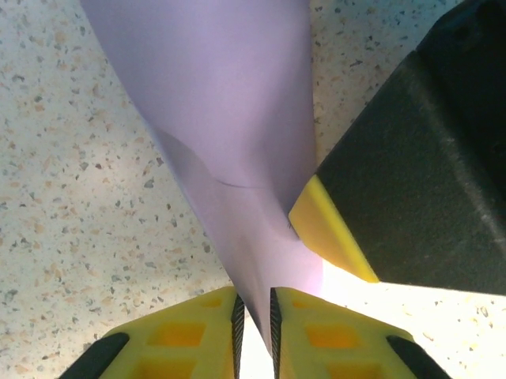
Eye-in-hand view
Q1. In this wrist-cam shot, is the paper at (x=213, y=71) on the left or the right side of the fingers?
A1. left

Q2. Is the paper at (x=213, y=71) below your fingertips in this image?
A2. no

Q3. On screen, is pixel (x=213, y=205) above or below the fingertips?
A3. above

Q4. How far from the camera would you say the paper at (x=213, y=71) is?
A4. 5 inches

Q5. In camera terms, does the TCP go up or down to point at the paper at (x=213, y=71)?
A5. up

